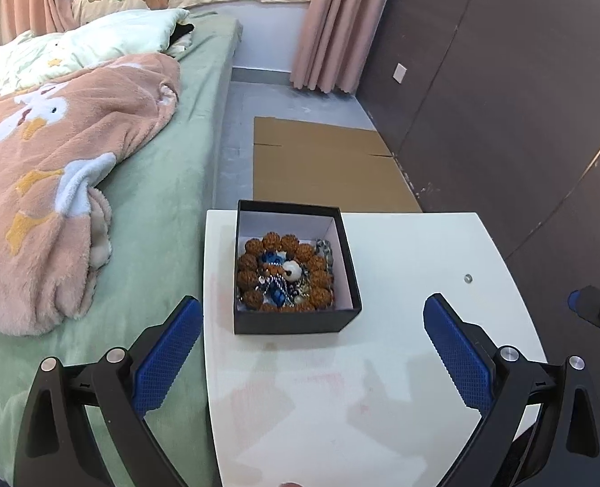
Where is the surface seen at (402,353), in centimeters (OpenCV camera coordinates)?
(11.0, 12.3, 27.2)

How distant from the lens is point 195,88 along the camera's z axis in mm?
520

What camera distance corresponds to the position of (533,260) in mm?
587

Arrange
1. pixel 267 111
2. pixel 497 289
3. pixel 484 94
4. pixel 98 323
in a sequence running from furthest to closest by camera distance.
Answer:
pixel 267 111 → pixel 484 94 → pixel 497 289 → pixel 98 323

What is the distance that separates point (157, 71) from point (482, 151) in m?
0.983

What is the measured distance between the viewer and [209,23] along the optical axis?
0.912 meters

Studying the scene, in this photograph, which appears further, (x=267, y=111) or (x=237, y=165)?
(x=267, y=111)

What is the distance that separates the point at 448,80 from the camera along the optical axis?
853mm

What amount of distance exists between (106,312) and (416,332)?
34.0 cm

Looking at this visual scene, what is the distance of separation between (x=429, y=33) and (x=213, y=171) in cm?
119.3

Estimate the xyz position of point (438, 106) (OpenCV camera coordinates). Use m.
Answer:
(0.577, -0.565, 0.949)

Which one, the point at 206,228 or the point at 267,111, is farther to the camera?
the point at 267,111

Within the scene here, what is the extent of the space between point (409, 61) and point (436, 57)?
222 millimetres

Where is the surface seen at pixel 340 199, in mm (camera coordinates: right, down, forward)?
(159, -171, 1059)

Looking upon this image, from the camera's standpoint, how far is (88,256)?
9.08 inches

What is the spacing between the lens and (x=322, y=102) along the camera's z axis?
5.083 ft

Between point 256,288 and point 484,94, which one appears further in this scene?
point 484,94

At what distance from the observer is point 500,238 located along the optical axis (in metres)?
0.716

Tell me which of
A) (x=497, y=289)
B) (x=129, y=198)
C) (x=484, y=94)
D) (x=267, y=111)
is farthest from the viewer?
(x=267, y=111)

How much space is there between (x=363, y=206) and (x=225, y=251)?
842mm

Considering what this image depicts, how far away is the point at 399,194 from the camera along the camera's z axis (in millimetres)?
1149

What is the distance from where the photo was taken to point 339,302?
270mm

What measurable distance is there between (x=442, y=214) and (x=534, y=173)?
486 mm
